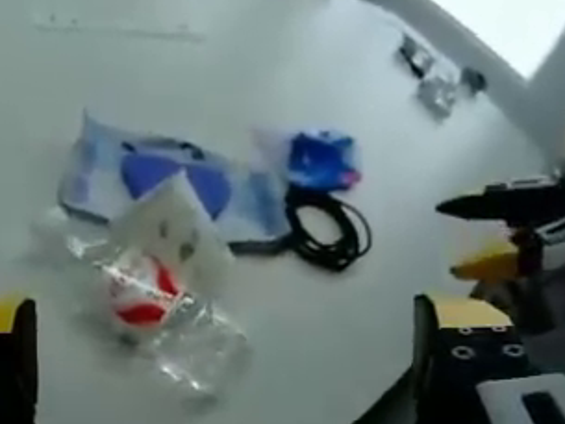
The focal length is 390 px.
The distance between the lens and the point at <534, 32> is 186.8 cm.
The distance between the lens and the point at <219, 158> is 42.3 cm.
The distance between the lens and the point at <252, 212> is 39.3 cm.
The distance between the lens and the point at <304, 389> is 31.2 cm.
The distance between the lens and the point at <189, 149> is 41.2 cm.
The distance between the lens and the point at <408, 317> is 43.4 cm.
